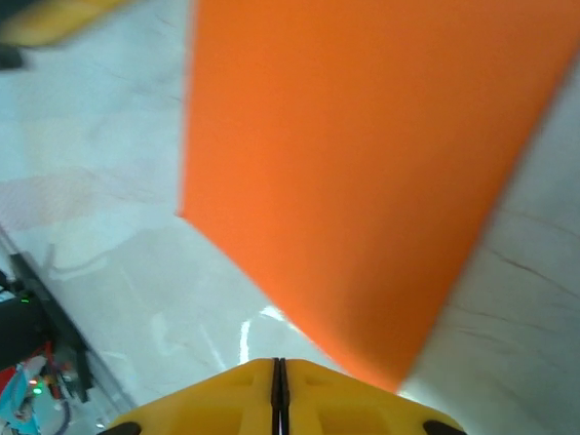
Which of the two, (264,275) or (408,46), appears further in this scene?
(264,275)

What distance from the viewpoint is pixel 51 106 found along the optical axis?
0.230m

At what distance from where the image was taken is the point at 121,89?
0.530 ft

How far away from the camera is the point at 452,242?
0.079 m

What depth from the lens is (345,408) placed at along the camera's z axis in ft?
0.226

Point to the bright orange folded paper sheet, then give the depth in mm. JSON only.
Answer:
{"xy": [360, 155], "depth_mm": 89}

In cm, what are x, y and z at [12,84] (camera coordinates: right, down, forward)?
(-19.8, -9.5, 28.0)

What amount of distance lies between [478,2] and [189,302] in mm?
141

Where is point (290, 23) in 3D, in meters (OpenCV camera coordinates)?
(0.000, -0.045, 0.094)

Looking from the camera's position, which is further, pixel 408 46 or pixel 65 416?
pixel 65 416

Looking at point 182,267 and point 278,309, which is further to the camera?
point 182,267

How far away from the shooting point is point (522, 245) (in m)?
0.071

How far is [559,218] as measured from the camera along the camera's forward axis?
6.6 cm

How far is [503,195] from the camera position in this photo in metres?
0.071

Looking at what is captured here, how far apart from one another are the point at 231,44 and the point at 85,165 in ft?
0.465

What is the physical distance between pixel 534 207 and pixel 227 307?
10.6cm

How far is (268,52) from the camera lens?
0.101 meters

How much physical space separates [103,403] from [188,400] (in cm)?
31.8
